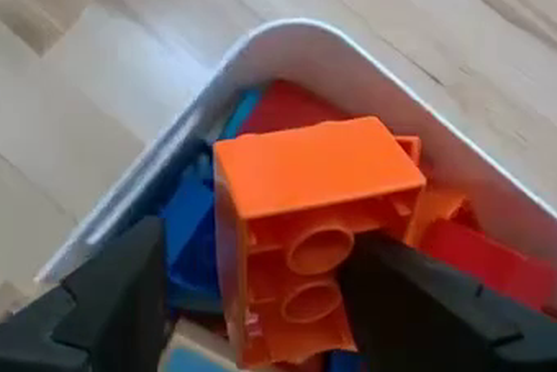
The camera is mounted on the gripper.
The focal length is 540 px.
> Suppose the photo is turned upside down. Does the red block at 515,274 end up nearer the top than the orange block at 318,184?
Yes.
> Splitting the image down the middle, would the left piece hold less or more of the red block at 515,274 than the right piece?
Less.
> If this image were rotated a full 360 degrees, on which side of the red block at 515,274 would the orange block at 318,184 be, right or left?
Left.
